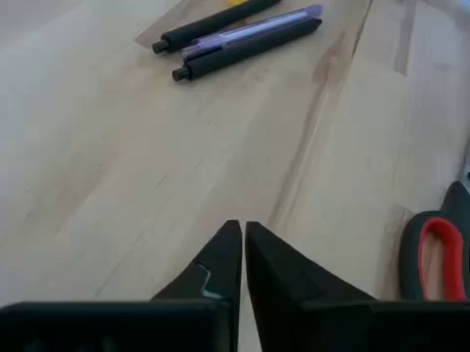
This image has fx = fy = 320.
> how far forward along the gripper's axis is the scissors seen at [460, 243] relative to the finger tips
1.6 inches in the pointing direction.
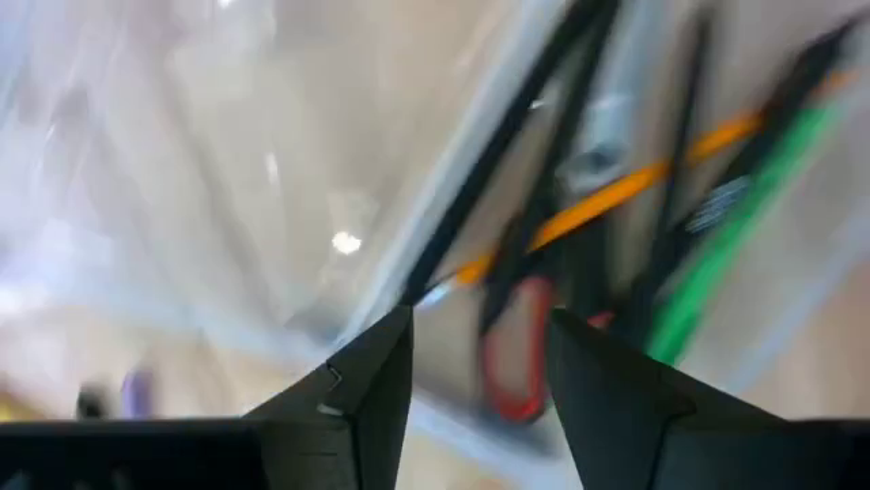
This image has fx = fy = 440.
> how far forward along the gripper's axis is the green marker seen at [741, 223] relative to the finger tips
2.8 inches in the pointing direction.
